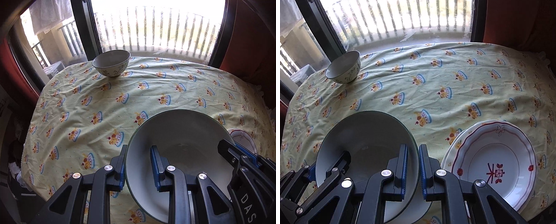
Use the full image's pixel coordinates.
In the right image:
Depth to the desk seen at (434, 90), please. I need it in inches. 12.3 in, roughly.
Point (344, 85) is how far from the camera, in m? Its depth is about 0.367 m.
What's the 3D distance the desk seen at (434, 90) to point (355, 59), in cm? I'd say 26.7 cm.
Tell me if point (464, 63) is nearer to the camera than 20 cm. no
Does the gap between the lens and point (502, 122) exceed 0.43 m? no
